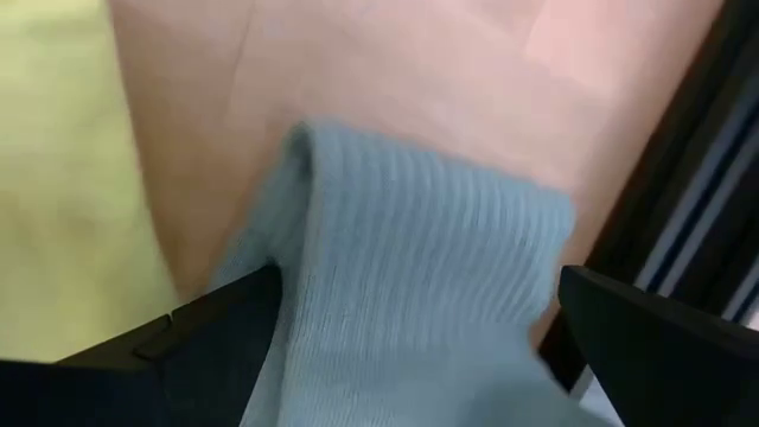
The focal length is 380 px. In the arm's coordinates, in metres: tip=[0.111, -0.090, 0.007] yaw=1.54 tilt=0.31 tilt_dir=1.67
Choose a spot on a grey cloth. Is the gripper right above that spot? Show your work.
Grey cloth: pixel (414, 237)
Going straight down, the gripper lands at: (404, 266)
Offset right in the image: about 0.003 m
Offset up in the image: about 0.010 m
Image right, in the arm's axes = (cos(yaw), sin(yaw)) = (cos(1.54), sin(1.54)) = (0.031, 1.000)
Image up, in the arm's axes = (-sin(yaw), cos(yaw)) = (-1.000, 0.031)
Move = offset right * image right + offset up * image up = 0.003 * (0.031, 1.000) + 0.010 * (-1.000, 0.031) = (-0.010, 0.003) m
Target = tip + move = (0.111, -0.090) + (-0.010, 0.003) = (0.101, -0.087) m
Distance to move = sqrt((-0.010)^2 + 0.003^2) = 0.010 m
Lined up (within 0.02 m)? 0.010 < 0.02, so yes
